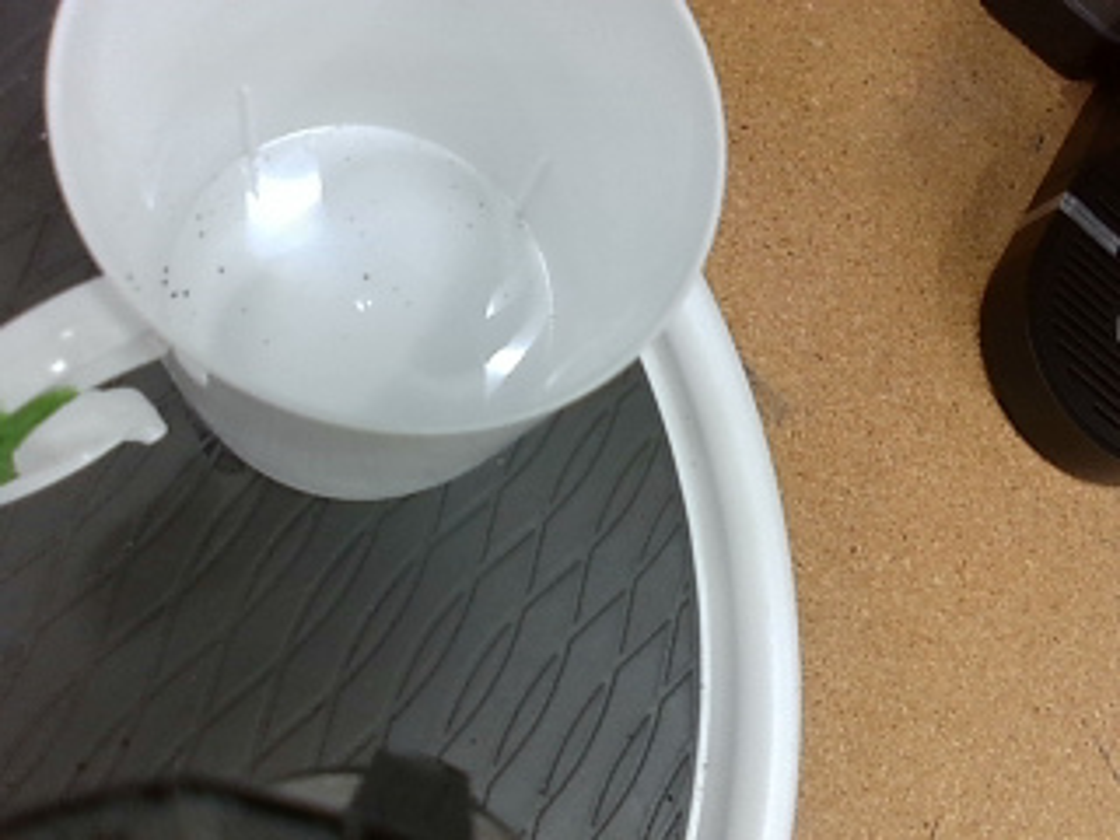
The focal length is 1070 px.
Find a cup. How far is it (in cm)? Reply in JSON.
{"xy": [390, 225], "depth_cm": 18.5}
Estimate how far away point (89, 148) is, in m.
0.116
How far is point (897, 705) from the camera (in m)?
0.404
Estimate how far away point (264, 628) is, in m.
0.178
